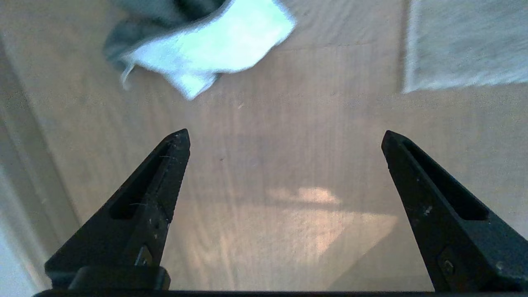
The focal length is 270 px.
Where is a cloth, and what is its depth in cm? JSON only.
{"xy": [195, 39], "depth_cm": 20.8}
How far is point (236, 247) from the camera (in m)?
0.38
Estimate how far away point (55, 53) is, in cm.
26.5
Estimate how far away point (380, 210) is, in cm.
35.4
